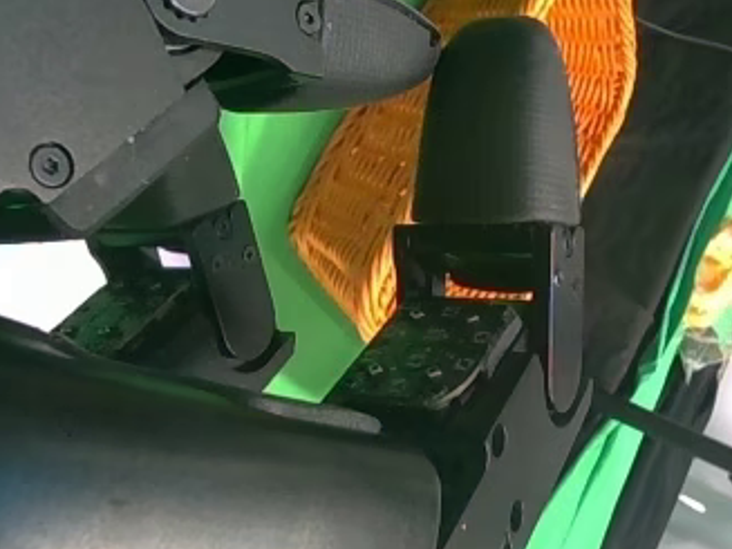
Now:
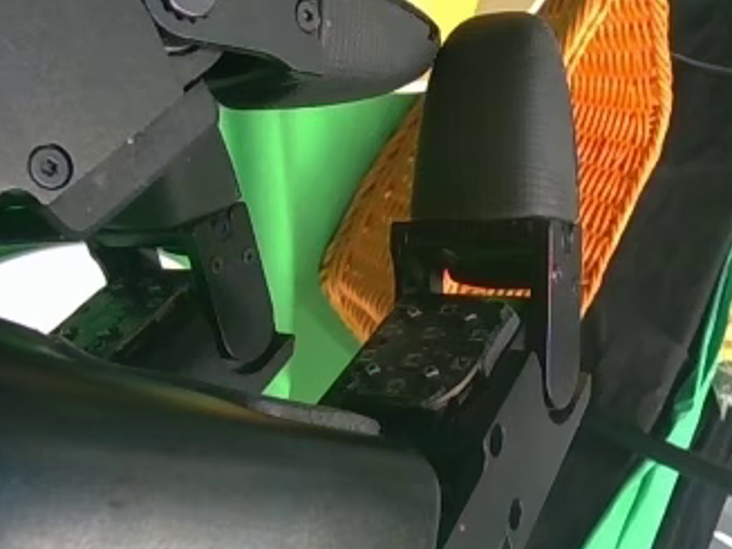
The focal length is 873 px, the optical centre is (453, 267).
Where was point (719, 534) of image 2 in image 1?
[685, 497]
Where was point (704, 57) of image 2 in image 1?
[676, 26]
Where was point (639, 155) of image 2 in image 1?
[602, 120]
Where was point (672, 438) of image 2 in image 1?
[636, 398]
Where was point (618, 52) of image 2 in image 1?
[583, 18]
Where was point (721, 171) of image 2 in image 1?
[692, 141]
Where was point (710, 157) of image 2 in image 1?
[681, 127]
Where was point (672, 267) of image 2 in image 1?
[641, 234]
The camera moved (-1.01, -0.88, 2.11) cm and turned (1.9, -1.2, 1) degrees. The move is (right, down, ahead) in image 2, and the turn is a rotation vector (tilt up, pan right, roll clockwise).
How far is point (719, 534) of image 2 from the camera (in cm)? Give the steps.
Match in image 1: (685, 497)
Lens distortion: small
Without the rotation = (685, 497) rotated by (-1.9, 1.2, -1) degrees = (711, 525)
Parallax in y = 525 - 534 = -9 px, too small to triangulate
Estimated depth ≈ 159.9 cm
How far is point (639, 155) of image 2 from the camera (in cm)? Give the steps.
Match in image 1: (602, 120)
Lens distortion: small
Without the rotation = (602, 120) rotated by (-1.9, 1.2, -1) degrees = (618, 146)
Parallax in x = 618 - 639 = -21 px
Pixels from centre = 618 - 453 = 165 px
Depth = (focal length × move right - pixels from centre × move ahead) / parallax = (873 × (-1.01) - 165 × 2.11) / (-21) = (-881.73 - 348.15) / (-21) = -1229.88 / (-21) = 58.6 cm
